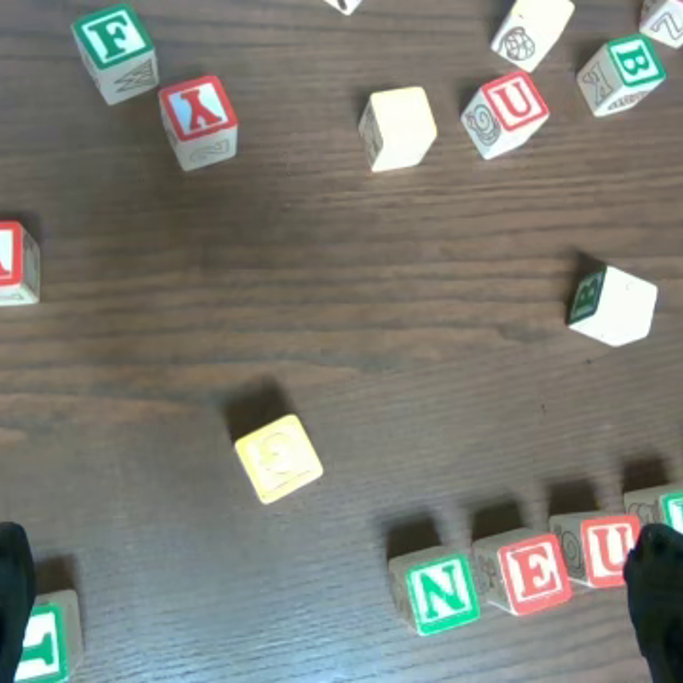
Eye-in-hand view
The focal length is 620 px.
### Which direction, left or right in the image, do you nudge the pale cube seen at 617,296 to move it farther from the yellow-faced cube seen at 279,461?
right

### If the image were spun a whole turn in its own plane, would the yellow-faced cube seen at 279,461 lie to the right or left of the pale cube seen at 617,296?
left

